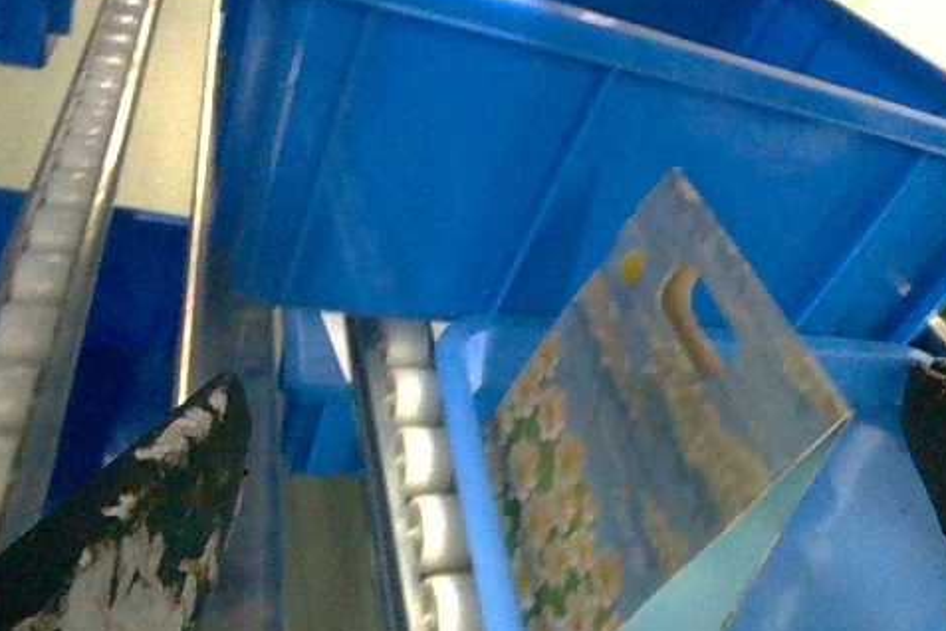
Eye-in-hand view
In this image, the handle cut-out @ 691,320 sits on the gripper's right.
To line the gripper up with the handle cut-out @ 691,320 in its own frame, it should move 4.7 cm right and 9.0 cm down.
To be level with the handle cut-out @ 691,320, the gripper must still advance 13.0 cm.
